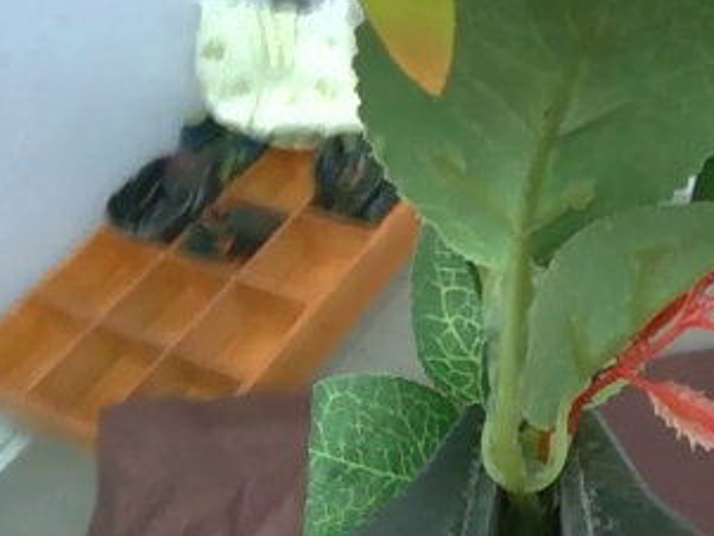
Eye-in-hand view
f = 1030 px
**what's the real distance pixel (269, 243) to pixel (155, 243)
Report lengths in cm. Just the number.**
10.5

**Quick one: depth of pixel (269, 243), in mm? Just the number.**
896

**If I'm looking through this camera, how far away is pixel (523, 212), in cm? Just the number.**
10.2

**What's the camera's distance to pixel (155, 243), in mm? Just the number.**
933

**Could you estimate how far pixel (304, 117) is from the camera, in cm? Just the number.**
94.4

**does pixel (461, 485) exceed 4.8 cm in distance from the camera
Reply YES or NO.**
YES

